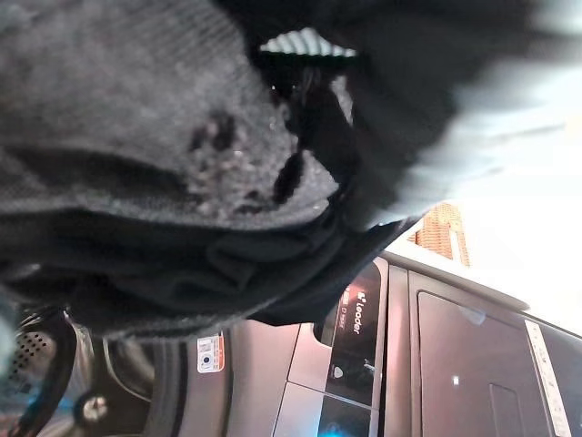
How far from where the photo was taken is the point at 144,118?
0.222 ft

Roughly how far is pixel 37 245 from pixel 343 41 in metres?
0.093

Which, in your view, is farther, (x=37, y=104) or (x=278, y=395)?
(x=278, y=395)

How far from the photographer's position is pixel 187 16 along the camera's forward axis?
62 mm

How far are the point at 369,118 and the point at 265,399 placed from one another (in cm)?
27.1

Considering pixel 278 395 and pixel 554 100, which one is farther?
pixel 278 395

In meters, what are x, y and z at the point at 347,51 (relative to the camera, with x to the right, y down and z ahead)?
(0.013, -0.047, 0.073)

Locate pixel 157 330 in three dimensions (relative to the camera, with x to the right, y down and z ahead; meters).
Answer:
(-0.044, 0.030, 0.090)

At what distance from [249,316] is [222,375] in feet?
0.675

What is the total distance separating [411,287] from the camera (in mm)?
343

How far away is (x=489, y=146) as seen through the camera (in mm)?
60

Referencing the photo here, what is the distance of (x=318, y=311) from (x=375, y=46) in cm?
9.7

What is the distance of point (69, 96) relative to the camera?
0.062 metres

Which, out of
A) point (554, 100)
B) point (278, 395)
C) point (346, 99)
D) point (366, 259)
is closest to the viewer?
point (554, 100)

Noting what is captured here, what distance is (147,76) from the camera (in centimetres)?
6.4

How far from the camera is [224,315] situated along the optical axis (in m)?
0.094

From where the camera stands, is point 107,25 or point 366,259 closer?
point 107,25

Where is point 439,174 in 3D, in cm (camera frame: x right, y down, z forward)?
(3.4, -1.5, 6.8)

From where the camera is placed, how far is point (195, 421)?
10.21 inches

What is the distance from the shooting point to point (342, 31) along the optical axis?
0.065m

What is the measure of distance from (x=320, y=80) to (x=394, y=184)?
34mm

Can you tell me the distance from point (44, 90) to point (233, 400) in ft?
0.914

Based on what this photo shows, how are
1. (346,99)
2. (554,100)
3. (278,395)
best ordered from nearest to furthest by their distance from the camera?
(554,100), (346,99), (278,395)
